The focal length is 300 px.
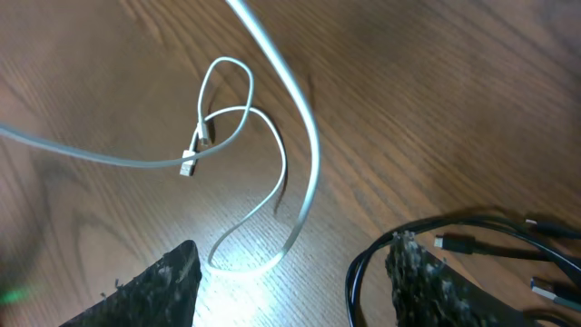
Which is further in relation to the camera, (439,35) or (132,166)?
(132,166)

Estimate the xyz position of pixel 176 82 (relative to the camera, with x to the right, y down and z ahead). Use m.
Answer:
(-0.127, -0.091, 0.335)

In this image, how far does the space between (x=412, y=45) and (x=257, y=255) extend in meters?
0.242

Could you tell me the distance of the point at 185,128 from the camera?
321 mm

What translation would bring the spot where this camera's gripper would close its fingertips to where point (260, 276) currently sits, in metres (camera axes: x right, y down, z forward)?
(-0.025, 0.070, 0.176)

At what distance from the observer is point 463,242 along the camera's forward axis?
0.230 meters

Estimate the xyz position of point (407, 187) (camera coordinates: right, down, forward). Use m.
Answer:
(0.101, 0.022, 0.250)

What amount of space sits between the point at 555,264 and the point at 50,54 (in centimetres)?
59.9

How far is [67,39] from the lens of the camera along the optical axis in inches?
15.68

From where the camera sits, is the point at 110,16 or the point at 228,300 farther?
the point at 110,16

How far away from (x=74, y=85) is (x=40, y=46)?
10.1 cm

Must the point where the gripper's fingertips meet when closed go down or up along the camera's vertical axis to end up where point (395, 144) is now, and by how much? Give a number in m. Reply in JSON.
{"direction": "up", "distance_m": 0.050}

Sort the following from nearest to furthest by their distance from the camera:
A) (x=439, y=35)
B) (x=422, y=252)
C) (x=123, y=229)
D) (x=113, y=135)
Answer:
(x=422, y=252) < (x=439, y=35) < (x=123, y=229) < (x=113, y=135)

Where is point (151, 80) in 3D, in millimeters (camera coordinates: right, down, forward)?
(-161, -97, 346)

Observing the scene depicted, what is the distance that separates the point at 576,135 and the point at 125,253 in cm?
42.2

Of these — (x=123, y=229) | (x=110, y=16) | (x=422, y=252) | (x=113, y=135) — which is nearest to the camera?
(x=422, y=252)

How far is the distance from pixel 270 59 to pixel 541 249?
0.279m

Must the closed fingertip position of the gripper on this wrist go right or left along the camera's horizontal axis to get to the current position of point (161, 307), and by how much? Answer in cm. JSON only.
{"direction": "left", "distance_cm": 3.0}

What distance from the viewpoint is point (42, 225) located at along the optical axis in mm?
352

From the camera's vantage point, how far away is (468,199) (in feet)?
0.774

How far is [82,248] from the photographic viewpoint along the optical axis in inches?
13.01

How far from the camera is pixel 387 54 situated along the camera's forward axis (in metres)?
0.276

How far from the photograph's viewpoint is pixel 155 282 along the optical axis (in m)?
0.068

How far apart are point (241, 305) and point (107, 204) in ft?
0.629

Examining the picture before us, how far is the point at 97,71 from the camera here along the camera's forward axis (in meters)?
0.373

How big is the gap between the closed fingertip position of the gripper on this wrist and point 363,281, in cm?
17.6

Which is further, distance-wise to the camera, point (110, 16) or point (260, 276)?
point (110, 16)
